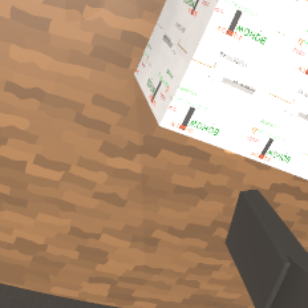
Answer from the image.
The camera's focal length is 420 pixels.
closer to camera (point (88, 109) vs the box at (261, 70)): the box at (261, 70)
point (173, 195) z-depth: 416 mm
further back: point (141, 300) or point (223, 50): point (141, 300)
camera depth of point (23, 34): 306 mm
